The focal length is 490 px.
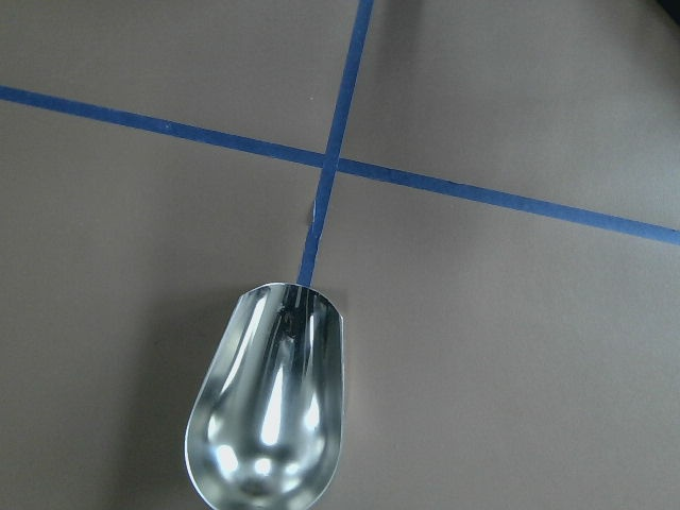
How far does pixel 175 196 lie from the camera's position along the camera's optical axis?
1.138 feet

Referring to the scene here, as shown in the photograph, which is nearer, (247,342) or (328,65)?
(247,342)

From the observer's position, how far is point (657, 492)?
0.343 metres

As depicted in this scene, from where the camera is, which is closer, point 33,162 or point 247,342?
point 247,342

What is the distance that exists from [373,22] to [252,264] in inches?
7.53

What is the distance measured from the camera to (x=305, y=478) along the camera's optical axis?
0.316 meters

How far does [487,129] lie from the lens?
347mm

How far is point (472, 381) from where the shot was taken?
34.5 cm

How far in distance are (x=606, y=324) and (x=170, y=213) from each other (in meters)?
0.317

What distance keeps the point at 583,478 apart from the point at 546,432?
0.136 ft

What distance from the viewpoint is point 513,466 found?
344 millimetres

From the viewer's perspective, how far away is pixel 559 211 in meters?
0.346

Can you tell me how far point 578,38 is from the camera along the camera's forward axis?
34.8cm

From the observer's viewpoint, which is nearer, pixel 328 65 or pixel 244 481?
pixel 244 481

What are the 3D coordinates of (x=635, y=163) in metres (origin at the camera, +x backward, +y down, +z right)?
(-0.347, -0.064, 0.208)

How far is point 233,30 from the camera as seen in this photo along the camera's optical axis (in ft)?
1.142

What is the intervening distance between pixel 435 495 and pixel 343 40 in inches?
12.85

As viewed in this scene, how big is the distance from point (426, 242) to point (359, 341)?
0.084 m

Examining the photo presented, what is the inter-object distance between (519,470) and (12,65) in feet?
1.506

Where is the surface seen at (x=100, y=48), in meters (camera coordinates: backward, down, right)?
(-0.348, -0.146, -0.171)

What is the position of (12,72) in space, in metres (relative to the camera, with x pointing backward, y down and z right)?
(-0.348, -0.129, -0.234)
